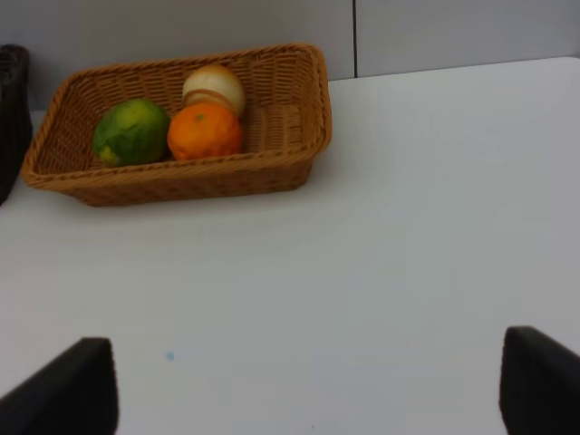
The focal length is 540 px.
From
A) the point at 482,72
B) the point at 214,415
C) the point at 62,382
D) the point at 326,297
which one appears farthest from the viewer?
the point at 482,72

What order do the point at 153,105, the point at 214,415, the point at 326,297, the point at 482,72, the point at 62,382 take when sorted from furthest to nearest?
1. the point at 482,72
2. the point at 153,105
3. the point at 326,297
4. the point at 214,415
5. the point at 62,382

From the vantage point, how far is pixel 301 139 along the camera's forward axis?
59.3cm

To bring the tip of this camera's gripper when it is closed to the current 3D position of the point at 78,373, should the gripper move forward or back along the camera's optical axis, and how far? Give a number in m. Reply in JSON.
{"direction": "back", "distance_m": 0.019}

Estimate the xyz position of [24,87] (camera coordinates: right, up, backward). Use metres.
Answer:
(-0.294, 0.150, -0.617)

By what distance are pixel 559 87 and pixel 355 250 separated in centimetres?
33.5

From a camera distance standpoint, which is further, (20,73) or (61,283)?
(20,73)

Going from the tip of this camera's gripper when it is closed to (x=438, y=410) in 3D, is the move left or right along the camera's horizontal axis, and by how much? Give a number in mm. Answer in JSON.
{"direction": "right", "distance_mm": 99}

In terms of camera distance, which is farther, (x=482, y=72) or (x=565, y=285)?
(x=482, y=72)

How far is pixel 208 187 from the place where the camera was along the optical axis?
53.1cm

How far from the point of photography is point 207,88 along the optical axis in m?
0.57

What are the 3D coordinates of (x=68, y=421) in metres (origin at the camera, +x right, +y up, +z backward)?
(-0.039, -0.035, -0.097)

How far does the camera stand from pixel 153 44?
64.5cm

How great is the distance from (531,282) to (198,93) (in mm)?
363

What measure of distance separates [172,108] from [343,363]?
382mm

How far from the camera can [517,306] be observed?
43.0cm

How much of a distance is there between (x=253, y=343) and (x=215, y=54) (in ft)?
1.15

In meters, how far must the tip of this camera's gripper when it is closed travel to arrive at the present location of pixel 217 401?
0.30

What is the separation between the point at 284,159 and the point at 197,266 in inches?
4.92

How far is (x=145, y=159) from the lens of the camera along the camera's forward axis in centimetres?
55.2

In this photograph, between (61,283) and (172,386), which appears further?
(61,283)

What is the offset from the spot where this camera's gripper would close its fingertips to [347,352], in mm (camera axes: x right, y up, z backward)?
(41, -69, -298)

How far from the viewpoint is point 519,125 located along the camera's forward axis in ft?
1.92

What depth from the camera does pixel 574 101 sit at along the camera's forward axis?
1.983ft

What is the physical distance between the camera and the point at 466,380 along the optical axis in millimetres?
393

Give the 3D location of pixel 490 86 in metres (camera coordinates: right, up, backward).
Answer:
(0.236, 0.157, -0.641)

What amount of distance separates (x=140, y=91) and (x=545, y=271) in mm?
468
